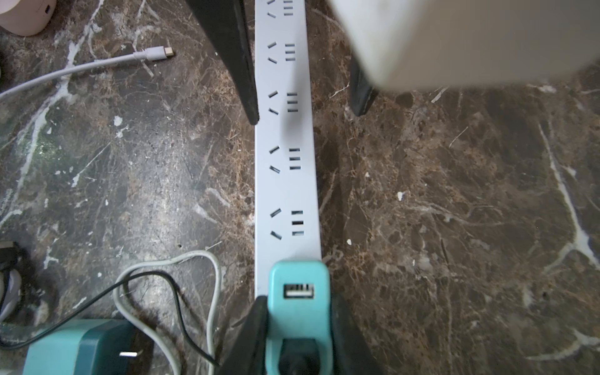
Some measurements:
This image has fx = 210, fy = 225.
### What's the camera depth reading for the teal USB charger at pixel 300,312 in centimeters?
8.2

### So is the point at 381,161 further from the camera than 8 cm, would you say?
yep

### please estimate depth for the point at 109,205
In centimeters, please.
16.9

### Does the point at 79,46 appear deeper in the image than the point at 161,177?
yep

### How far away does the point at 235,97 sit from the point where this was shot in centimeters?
19.3

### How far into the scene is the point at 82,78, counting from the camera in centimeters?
19.4

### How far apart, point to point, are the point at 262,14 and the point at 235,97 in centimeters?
6.6

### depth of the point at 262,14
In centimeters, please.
17.5

